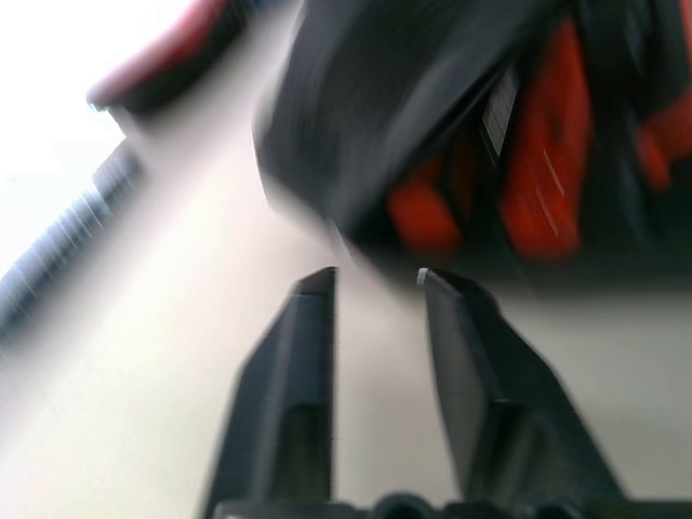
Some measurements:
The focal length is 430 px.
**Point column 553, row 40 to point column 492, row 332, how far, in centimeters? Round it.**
Approx. 8 centimeters.

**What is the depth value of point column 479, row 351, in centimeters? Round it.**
Approx. 7 centimeters.

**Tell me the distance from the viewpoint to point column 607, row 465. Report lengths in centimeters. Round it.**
Approx. 6 centimeters.

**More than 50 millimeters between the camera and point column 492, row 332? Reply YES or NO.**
YES.

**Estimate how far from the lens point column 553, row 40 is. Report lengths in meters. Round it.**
Approx. 0.10 meters.

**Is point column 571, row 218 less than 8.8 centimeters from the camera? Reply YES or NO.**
NO.

